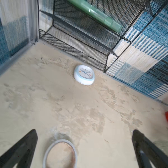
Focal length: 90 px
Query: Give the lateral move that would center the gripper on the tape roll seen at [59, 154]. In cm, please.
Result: Left by 7.0 cm
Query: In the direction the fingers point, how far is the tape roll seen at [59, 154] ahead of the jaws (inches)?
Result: Approx. 3.3 in
